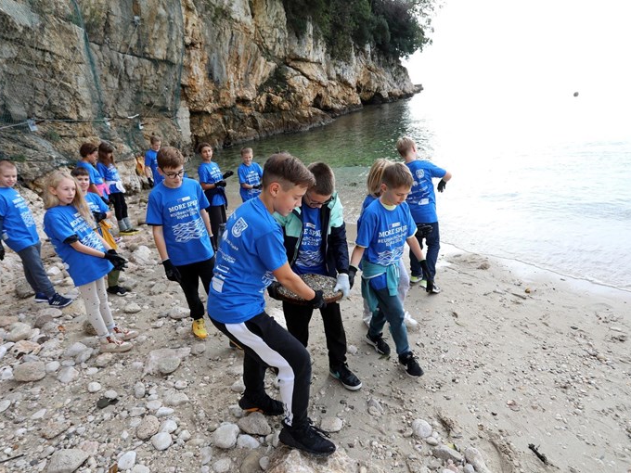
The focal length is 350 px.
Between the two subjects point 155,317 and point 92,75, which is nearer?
point 155,317

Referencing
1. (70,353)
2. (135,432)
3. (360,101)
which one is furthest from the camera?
(360,101)

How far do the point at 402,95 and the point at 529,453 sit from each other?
54.2 meters

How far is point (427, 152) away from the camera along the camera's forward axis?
17019mm

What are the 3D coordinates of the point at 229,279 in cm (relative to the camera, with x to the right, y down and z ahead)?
(-51, 26, 206)

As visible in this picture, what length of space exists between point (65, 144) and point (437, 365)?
9.67m

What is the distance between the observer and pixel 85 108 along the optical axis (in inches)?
372

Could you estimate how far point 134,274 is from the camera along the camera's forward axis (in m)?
5.12

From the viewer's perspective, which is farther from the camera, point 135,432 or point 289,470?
point 135,432

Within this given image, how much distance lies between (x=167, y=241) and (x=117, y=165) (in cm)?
816

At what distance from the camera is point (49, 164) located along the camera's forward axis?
24.6ft

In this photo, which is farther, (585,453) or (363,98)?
(363,98)

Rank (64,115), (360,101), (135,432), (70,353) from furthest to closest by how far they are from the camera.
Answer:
(360,101) > (64,115) > (70,353) > (135,432)

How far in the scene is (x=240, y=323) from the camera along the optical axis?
79.9 inches

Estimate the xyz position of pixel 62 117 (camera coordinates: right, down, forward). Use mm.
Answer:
(-6322, -2983, 8671)

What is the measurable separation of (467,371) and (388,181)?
1920 mm

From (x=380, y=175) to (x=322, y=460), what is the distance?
7.44ft

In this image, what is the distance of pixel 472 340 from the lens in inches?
146

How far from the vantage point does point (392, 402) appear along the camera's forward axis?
9.36 ft

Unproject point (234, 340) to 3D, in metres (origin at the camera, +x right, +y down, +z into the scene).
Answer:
(-0.50, 0.64, 2.13)

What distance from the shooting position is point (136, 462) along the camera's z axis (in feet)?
7.31

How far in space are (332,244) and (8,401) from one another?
2799 millimetres

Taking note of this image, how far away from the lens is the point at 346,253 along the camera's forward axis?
286 cm
